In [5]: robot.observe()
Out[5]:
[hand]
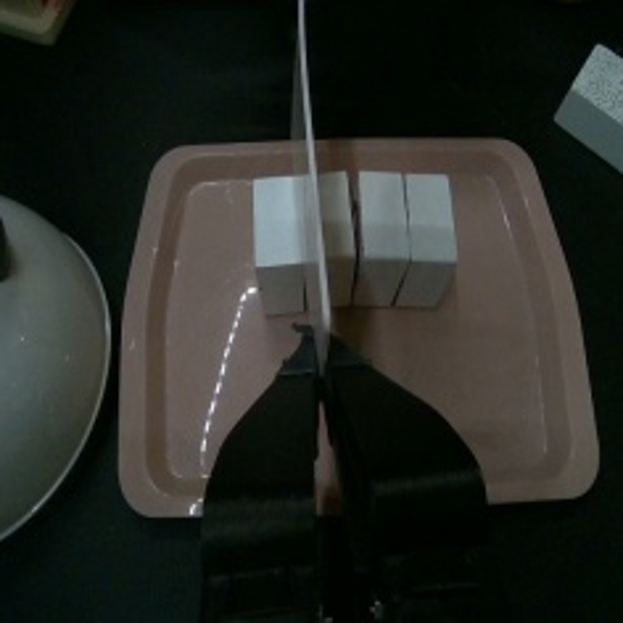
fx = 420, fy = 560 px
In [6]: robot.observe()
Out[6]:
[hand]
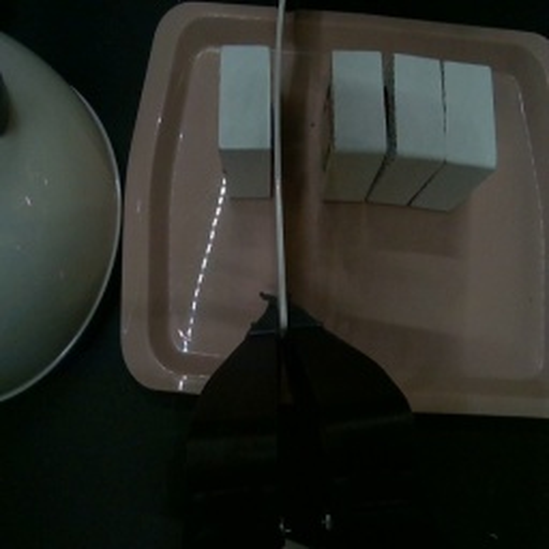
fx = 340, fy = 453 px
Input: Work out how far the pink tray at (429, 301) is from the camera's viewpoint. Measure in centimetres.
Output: Close to 16.4 cm.
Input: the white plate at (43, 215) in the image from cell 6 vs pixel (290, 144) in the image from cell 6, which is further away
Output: My answer is pixel (290, 144) in the image from cell 6.
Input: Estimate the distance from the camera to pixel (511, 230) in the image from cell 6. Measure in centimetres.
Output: I'd say 17.0 cm.
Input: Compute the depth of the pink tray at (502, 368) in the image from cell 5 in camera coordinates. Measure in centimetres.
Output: Roughly 20.0 cm from the viewpoint.
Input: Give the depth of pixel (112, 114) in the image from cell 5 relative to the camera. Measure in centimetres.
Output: Roughly 24.4 cm.
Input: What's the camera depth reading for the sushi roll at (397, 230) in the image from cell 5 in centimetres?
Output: Close to 17.7 cm.
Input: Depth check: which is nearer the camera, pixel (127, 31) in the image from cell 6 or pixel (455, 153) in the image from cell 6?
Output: Looks like pixel (455, 153) in the image from cell 6.
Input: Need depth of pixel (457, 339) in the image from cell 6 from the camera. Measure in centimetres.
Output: I'd say 16.2 cm.
